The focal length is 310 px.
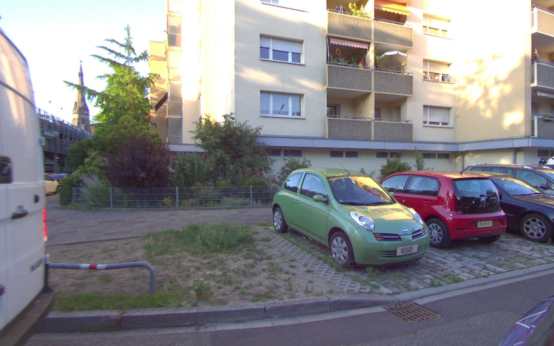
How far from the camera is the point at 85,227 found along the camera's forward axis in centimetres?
753

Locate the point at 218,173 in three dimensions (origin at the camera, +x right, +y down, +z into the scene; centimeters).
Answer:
(-229, 3, 1214)

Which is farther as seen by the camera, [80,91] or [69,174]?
[80,91]

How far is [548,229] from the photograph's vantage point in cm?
674

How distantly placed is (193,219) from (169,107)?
19.6 metres

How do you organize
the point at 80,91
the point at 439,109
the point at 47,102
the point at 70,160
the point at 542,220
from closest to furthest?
1. the point at 47,102
2. the point at 542,220
3. the point at 70,160
4. the point at 439,109
5. the point at 80,91

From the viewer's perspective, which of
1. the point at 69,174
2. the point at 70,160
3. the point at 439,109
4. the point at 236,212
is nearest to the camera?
the point at 236,212

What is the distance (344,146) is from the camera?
53.7ft

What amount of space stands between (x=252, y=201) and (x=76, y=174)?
23.5 feet

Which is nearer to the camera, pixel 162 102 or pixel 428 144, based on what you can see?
pixel 428 144

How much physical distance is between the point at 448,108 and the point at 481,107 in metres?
1.85

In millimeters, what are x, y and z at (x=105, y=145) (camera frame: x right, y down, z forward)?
(-8654, -1333, 15581)

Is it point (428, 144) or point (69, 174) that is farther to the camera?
point (428, 144)

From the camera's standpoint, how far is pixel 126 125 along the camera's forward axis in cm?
1685

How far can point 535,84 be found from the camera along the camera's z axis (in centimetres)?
1627

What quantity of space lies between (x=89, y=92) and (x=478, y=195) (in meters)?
28.5

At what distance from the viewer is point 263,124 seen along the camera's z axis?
50.8 feet

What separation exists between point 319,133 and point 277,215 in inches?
390

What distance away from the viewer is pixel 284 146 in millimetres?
16045

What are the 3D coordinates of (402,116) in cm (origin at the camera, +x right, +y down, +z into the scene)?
(784, -342, 1932)

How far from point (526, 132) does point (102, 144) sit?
21.9 metres

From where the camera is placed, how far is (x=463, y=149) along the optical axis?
63.8 feet

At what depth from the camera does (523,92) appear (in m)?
16.3
